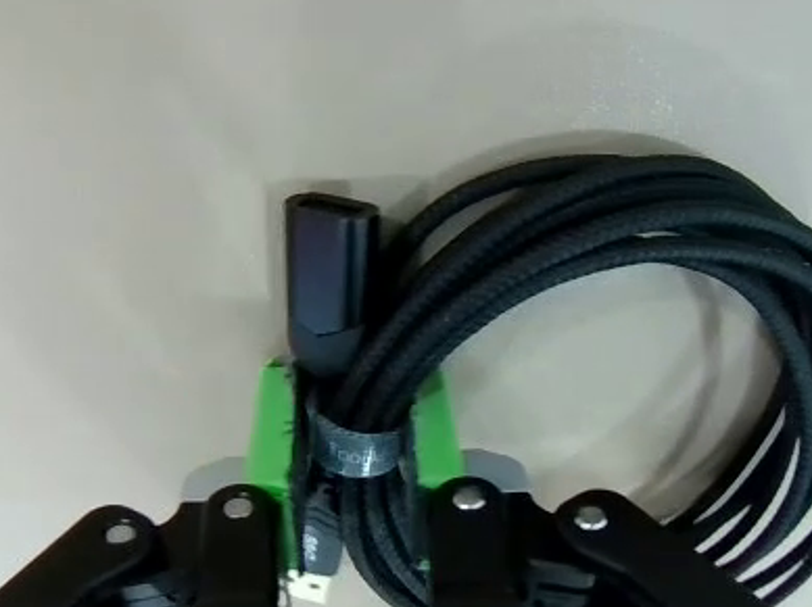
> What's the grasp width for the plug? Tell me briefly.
1.4 centimetres or so.
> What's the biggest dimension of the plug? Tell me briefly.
around 3.2 centimetres
